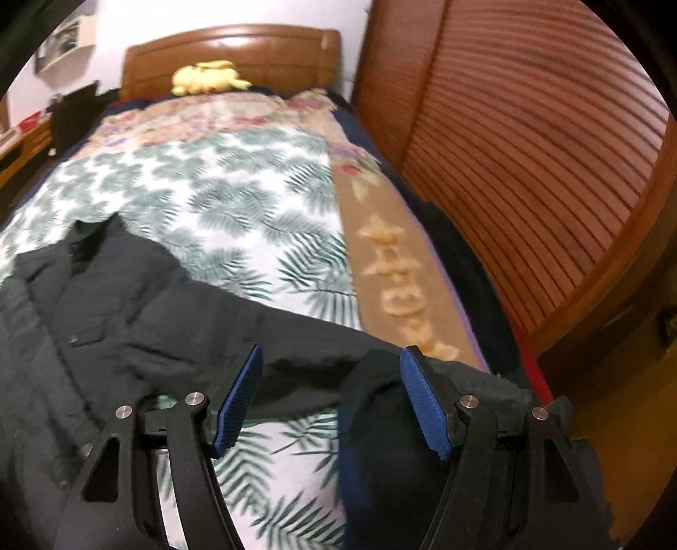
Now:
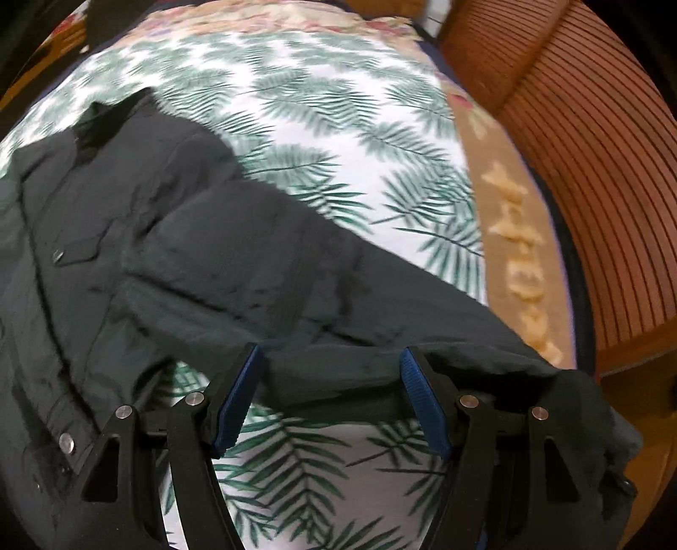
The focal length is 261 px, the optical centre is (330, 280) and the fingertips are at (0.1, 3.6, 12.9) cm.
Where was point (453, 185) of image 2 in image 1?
[330, 249]
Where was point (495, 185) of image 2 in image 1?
[370, 236]
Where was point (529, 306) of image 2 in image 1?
[407, 320]
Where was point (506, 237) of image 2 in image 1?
[378, 274]
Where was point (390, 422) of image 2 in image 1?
[295, 419]
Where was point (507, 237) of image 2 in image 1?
[380, 274]
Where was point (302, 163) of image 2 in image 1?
[225, 260]
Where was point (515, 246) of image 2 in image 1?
[388, 278]
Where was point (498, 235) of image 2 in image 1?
[371, 275]
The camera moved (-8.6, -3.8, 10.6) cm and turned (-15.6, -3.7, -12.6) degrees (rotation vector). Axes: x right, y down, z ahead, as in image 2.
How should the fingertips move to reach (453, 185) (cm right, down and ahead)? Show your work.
In image 1: (330, 249)
Lens distortion: too large to triangulate
Estimated depth ≈ 24.4 cm
Right of the camera ≈ 13.2 cm
Down from the camera ≈ -10.2 cm
From the fingertips = (right, down, depth) - fingertips = (13.2, -10.2, 24.4) - (0.1, 3.6, 12.9) = (13.1, -13.8, 11.5) cm
Is that point where the fingertips would close? no
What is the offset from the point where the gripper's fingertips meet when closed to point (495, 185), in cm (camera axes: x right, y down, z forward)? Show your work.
In image 1: (370, 236)
Lens distortion: too large to triangulate
Estimated depth ≈ 24.7 cm
Right of the camera ≈ 19.4 cm
Down from the camera ≈ -11.1 cm
From the fingertips = (right, down, depth) - fingertips = (19.4, -11.1, 24.7) - (0.1, 3.6, 12.9) = (19.3, -14.7, 11.8) cm
Is that point where the fingertips would close? no
